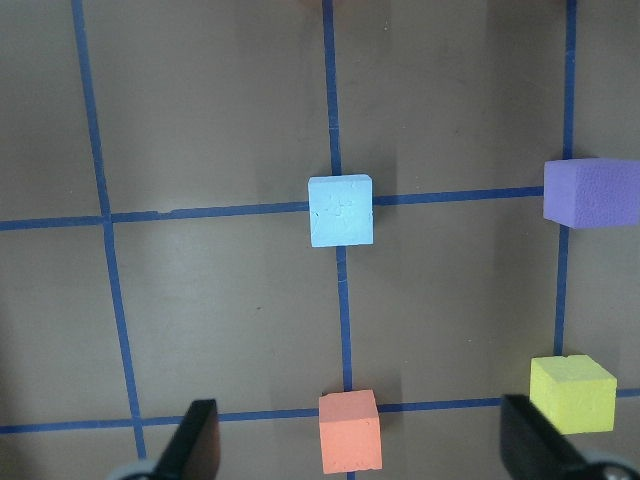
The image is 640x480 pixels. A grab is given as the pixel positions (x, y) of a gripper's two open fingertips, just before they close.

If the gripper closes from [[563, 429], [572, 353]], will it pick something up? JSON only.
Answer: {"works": true}

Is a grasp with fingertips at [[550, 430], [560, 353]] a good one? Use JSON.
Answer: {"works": true}

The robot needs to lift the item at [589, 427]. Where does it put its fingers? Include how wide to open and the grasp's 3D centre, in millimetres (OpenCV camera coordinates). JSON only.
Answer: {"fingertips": [[553, 425], [585, 354]], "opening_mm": 86, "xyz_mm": [263, 160, 494]}

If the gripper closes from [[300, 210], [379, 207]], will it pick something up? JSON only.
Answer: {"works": true}

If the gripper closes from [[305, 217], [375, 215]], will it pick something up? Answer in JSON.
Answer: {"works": true}

